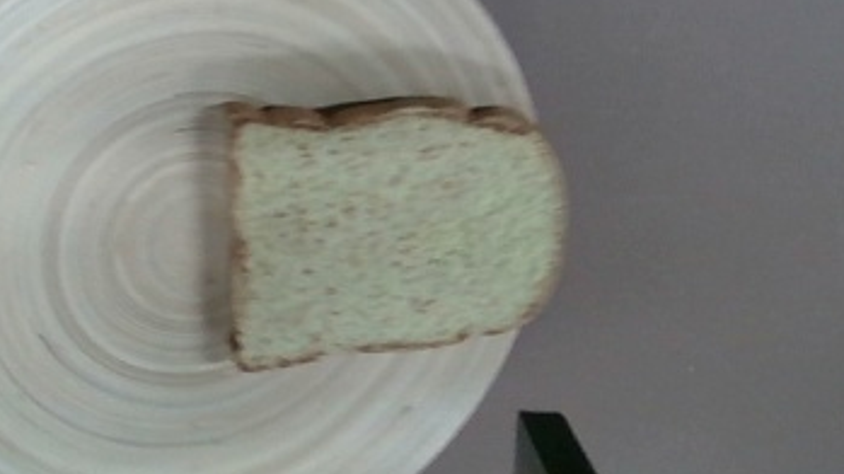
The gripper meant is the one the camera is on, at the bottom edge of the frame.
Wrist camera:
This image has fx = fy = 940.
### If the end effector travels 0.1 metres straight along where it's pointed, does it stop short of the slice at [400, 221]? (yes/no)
yes

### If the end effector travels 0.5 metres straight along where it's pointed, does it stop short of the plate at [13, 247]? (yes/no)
no

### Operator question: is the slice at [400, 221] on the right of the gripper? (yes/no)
yes

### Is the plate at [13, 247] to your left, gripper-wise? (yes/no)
yes

